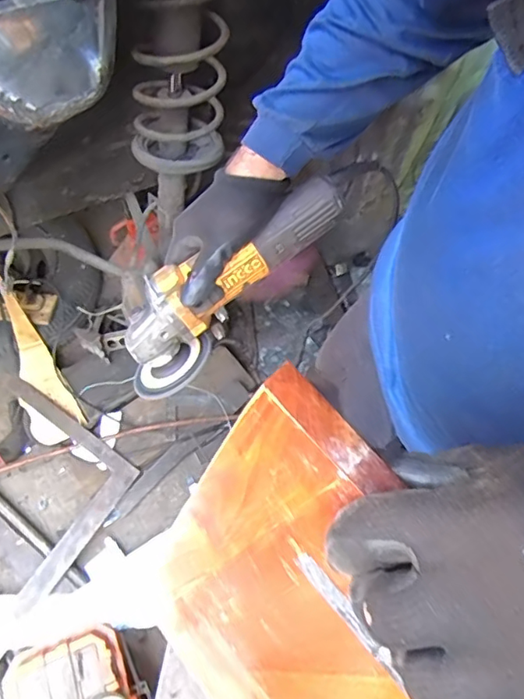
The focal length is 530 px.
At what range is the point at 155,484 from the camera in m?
1.293

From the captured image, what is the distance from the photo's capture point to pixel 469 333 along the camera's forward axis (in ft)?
1.067

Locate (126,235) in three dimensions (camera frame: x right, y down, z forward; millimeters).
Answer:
(-379, -320, 1426)

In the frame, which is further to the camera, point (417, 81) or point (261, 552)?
point (417, 81)

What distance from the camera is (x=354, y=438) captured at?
0.243 meters

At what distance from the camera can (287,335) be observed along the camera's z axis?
156.7cm

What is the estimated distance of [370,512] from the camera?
0.709ft

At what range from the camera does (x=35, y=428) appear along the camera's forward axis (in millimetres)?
1284

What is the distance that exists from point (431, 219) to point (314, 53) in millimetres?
196

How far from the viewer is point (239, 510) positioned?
346mm

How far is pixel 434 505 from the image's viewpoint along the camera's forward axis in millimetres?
205

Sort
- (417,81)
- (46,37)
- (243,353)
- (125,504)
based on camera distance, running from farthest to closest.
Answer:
(243,353) > (125,504) > (46,37) > (417,81)

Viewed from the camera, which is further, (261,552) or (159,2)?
(159,2)

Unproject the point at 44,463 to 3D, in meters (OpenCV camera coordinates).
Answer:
(-0.530, 0.271, 1.286)

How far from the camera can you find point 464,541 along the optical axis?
0.642 feet

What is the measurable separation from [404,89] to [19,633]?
1.213 metres

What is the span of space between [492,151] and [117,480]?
3.783 feet

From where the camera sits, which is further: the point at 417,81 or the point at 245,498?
the point at 417,81

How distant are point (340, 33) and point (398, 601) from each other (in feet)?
1.344

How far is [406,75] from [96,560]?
1.140 m

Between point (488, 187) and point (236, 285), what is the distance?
10.90 inches

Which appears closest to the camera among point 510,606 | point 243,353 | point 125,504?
point 510,606

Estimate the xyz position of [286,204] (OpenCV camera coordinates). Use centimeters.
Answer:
(2.4, -14.6, 51.9)
